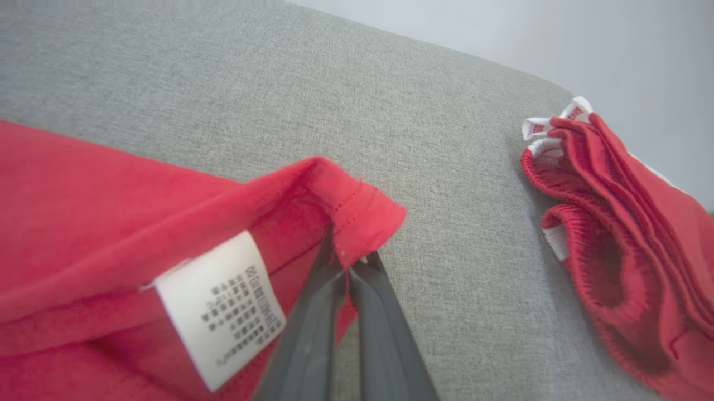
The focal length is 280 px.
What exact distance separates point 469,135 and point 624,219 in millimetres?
93

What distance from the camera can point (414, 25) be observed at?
36.9cm

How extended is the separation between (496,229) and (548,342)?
5.6 centimetres

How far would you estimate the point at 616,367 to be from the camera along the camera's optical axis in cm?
11.8

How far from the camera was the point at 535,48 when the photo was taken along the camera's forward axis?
1.259ft

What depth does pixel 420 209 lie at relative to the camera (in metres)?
0.13

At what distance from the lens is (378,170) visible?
0.14 m

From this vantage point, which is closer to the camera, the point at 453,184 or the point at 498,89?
the point at 453,184

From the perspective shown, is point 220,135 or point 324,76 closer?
point 220,135

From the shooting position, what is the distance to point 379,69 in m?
0.19

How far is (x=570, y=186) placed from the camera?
13.7 centimetres

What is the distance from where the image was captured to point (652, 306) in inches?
3.70

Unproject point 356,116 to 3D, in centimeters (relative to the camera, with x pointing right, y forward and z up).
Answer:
(-0.1, 15.8, 6.1)

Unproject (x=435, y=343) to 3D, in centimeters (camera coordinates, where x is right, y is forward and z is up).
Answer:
(3.0, 10.6, -4.9)

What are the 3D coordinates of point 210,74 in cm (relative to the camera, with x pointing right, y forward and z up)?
(-8.3, 14.9, 8.1)

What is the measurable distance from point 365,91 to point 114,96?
0.13 meters

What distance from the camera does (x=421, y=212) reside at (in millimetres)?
134

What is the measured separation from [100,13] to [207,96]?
11.0 centimetres

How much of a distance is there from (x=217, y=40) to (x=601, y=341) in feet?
0.89

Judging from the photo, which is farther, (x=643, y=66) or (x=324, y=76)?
(x=643, y=66)

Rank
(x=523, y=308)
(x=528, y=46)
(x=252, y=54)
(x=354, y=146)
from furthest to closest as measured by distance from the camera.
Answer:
(x=528, y=46), (x=252, y=54), (x=354, y=146), (x=523, y=308)

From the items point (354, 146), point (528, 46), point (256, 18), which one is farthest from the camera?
point (528, 46)

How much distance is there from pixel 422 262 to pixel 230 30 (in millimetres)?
193
